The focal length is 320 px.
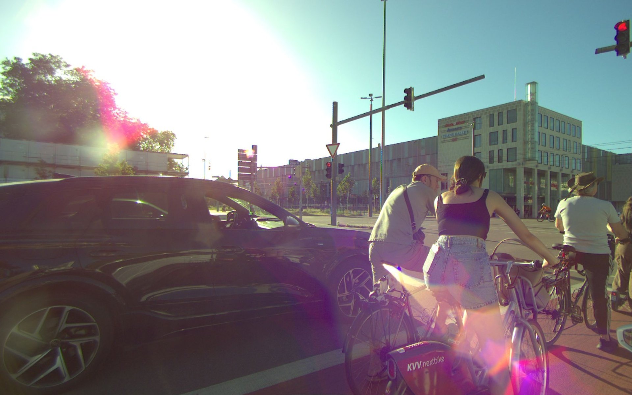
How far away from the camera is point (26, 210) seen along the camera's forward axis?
247 cm

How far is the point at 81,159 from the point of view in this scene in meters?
40.7

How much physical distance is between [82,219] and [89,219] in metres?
0.05

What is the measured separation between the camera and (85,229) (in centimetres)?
270

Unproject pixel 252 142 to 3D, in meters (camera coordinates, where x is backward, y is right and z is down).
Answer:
(-33.30, -6.72, -5.64)

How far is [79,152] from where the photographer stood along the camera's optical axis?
4055 cm

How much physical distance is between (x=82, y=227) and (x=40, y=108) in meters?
58.7

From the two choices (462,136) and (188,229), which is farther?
(462,136)

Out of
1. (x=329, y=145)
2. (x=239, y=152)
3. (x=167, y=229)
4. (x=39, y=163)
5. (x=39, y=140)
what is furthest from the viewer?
(x=39, y=140)

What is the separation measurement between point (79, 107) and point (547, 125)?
83274 millimetres

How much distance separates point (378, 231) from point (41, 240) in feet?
9.04

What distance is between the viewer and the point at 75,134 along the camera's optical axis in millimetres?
45255

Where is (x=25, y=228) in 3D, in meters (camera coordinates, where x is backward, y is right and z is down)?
(-2.49, -2.25, 0.21)

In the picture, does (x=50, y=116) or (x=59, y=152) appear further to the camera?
(x=50, y=116)

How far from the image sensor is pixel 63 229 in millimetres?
2590

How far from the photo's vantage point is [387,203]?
2617mm

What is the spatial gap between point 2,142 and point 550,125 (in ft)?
294

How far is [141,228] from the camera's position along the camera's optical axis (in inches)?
110

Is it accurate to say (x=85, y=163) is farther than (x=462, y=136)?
No

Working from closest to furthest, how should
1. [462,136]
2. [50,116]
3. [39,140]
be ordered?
1. [39,140]
2. [50,116]
3. [462,136]

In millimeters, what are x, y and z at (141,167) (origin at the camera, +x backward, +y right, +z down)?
(-43486, -23789, -4185)

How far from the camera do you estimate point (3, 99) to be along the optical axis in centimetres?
4785

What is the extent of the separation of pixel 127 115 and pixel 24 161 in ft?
89.4
